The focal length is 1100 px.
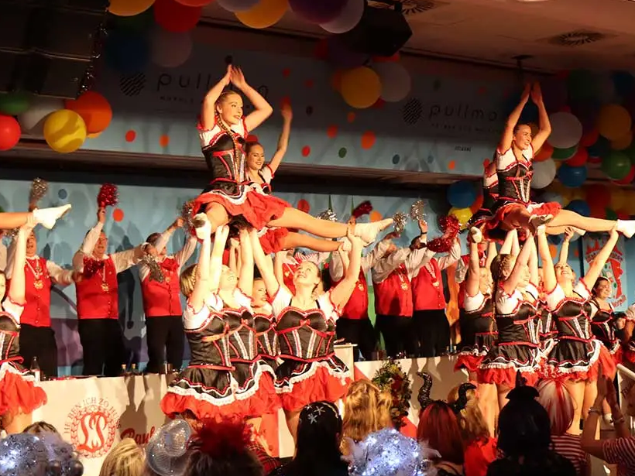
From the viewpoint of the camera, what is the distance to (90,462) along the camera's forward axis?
699 cm

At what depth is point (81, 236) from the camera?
32.6ft

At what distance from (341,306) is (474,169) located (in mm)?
3950

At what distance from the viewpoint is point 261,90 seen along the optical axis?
900 cm

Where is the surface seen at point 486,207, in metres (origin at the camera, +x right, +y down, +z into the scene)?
(1.50, -0.27, 9.82)

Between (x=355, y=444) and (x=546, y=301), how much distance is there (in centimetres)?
629

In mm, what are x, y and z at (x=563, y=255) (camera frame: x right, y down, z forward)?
(2103, 142, 9557)

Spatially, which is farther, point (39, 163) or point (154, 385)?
point (39, 163)

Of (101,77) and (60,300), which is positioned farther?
(60,300)

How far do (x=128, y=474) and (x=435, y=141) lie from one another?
7612 mm

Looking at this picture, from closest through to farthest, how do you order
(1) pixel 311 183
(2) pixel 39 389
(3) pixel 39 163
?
(2) pixel 39 389 → (3) pixel 39 163 → (1) pixel 311 183

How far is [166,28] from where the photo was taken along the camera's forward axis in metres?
7.36

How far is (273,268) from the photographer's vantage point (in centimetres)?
742

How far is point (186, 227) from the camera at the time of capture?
9.88 meters

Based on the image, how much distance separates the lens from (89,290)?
8.71m

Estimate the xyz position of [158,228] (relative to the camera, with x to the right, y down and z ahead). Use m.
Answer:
(-1.53, -0.09, 10.51)

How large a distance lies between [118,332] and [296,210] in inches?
96.9

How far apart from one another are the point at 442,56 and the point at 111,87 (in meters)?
3.96

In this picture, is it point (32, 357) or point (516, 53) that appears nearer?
point (32, 357)

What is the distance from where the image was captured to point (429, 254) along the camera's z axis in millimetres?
10563

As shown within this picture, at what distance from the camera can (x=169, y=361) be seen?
369 inches

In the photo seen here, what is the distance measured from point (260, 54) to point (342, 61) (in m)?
0.73

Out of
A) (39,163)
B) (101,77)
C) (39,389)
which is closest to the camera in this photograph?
(39,389)
